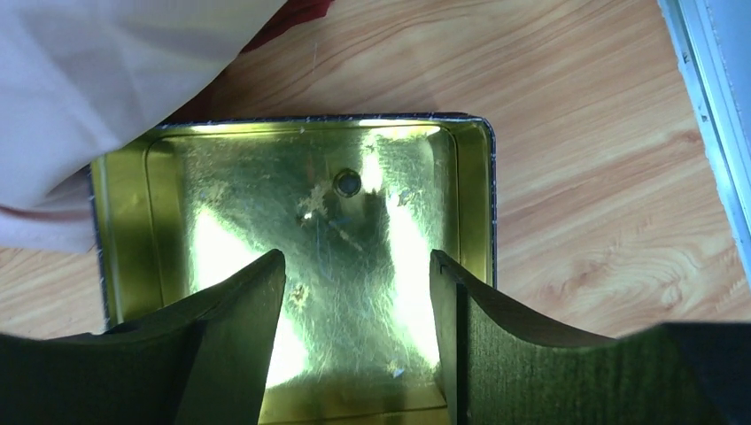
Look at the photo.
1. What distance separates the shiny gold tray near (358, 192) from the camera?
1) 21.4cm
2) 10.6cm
1
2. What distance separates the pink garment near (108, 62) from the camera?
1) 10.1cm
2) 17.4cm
1
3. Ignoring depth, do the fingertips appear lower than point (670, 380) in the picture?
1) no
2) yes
1
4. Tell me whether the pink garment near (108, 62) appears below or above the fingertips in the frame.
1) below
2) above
2
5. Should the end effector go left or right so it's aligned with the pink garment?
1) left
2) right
1
